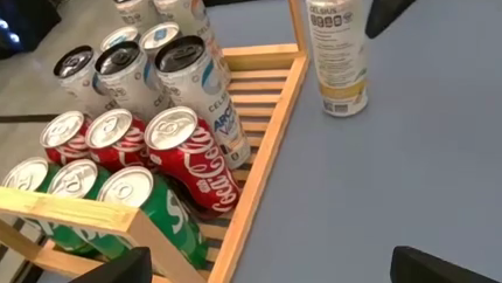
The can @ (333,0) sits 0.32 m from the gripper's fingertips.
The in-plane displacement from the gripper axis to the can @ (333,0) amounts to 0.08 m to the right and 0.11 m up.
